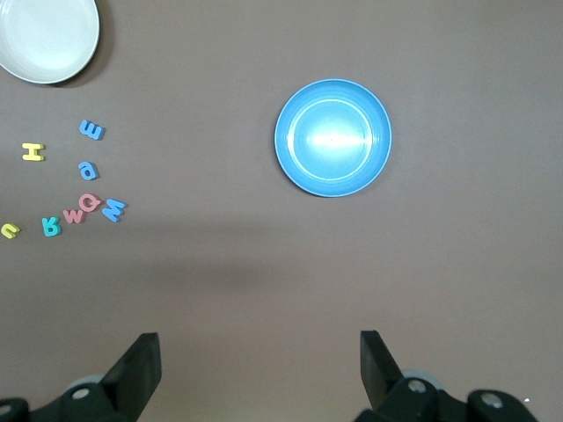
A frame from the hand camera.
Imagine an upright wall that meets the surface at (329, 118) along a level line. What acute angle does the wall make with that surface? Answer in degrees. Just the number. 89
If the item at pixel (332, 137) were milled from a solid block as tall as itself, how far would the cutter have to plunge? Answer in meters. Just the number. 0.02
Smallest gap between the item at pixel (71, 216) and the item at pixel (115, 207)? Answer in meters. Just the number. 0.03
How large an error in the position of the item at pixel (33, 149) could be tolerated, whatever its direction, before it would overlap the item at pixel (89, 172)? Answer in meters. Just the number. 0.07
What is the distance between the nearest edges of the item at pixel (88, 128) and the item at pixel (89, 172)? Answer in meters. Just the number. 0.04
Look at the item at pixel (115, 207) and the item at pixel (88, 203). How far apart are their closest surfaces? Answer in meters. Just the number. 0.01
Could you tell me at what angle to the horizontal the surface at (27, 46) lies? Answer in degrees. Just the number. 4
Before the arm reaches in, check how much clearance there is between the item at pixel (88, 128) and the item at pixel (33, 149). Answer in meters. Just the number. 0.07
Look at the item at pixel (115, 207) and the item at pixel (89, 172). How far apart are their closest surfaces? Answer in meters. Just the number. 0.04
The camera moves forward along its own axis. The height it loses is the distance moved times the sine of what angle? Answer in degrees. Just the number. 84
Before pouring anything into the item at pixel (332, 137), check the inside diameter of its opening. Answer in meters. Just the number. 0.19
